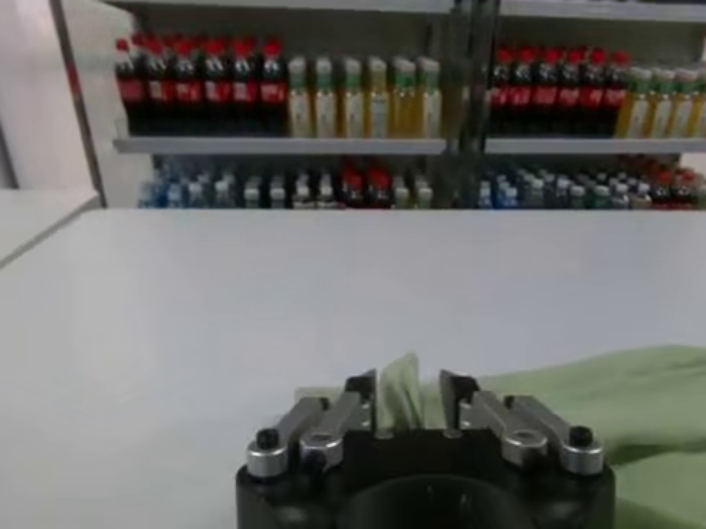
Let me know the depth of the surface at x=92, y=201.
Around 2.0 ft.
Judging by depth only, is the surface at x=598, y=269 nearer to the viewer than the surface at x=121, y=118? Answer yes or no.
Yes.
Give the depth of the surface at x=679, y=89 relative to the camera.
Around 4.3 ft.
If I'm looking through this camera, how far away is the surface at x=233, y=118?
Around 4.2 ft.
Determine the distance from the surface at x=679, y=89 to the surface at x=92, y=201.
Around 5.0 ft.
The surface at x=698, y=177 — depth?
Around 4.8 ft.
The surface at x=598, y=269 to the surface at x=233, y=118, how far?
Around 3.6 ft.
